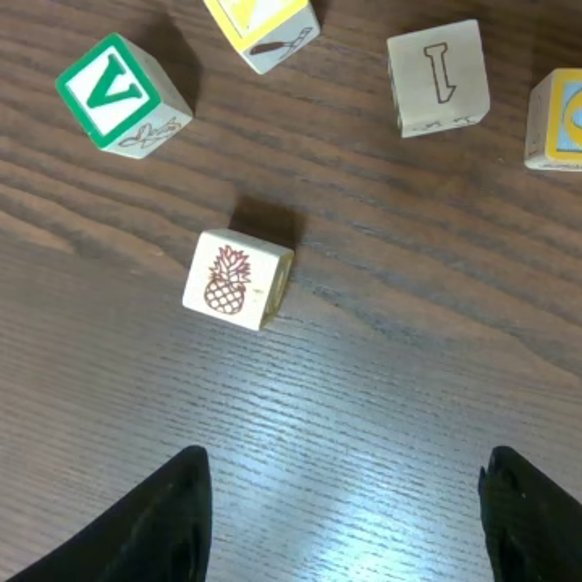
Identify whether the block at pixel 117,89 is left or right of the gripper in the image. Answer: Left
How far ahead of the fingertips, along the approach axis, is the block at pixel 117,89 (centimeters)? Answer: 12.5 cm
